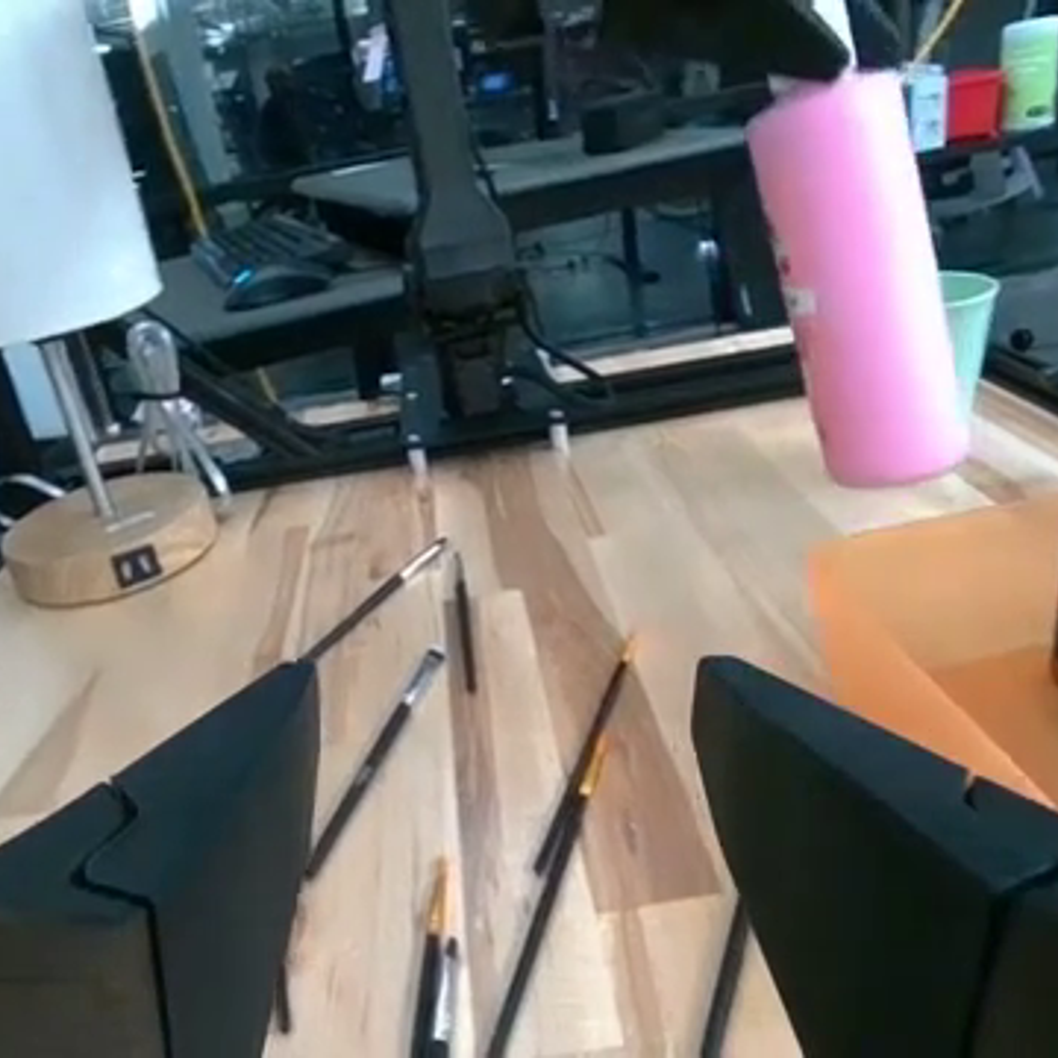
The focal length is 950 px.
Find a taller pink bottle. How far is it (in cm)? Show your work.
Position in the image: (830, 142)
Opposite edges: (819, 86), (898, 484)
Size in pixels = sqrt((898 - 819)**2 + (484 - 86)**2) = 406 px
Physical size ~ 13.5 cm
Depth = focal length * physical size / size in pixels = 950 * 13.5 / 406 = 31.6 cm
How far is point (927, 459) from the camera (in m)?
0.327
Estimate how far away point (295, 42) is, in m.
3.366
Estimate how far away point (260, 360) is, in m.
1.033
